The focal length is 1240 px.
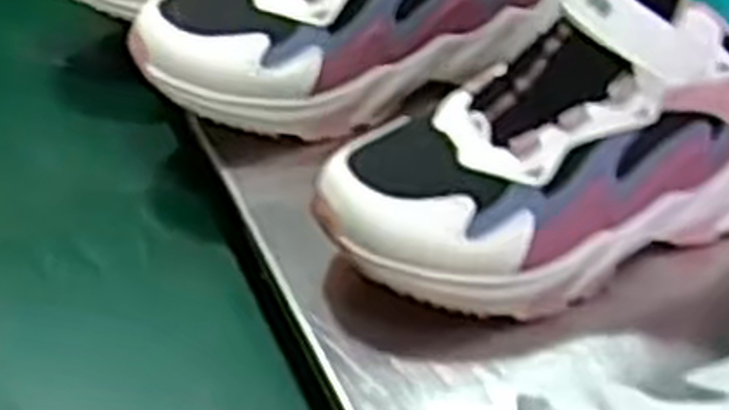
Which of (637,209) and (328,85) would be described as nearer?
(637,209)

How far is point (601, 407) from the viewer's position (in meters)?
0.49

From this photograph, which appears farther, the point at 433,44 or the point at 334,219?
the point at 433,44

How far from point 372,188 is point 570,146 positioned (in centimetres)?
8.9

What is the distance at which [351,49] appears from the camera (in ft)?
2.10

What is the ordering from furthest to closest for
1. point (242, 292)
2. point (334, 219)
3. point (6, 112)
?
point (6, 112), point (242, 292), point (334, 219)

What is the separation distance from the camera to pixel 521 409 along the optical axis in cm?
50.2

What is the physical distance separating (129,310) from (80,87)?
0.629 ft

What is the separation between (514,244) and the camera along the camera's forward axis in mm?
540

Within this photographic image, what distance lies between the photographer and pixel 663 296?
61.7 cm

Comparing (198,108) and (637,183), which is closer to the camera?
(637,183)

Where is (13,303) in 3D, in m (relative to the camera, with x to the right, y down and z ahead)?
(-0.167, 0.046, 0.597)

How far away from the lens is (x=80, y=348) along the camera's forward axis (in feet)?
1.91

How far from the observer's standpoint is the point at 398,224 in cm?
53.7

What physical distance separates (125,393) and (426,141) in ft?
0.58

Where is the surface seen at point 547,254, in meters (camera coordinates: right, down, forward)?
(0.081, 0.022, 0.546)

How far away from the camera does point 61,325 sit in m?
0.59

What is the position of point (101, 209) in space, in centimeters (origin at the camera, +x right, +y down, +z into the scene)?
(-13.8, 0.2, 65.6)

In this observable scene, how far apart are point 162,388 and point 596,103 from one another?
0.771 ft

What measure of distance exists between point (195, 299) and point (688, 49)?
0.26 meters

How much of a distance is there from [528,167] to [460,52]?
6.11 inches

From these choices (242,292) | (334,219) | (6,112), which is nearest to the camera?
(334,219)

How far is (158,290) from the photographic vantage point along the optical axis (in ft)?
2.02
